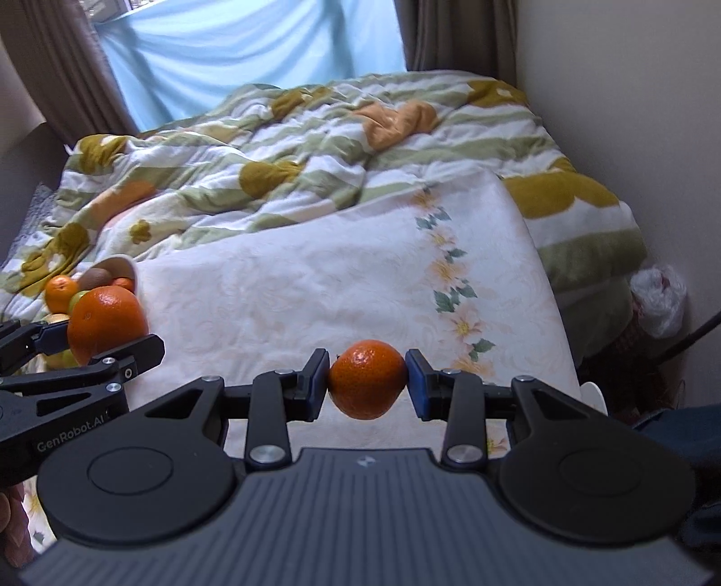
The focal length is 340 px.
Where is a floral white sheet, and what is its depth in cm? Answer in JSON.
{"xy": [316, 289], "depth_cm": 31.0}
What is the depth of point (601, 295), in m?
0.461
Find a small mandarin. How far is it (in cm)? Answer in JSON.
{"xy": [367, 379], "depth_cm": 11.9}
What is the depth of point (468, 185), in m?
0.349
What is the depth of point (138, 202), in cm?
79.3
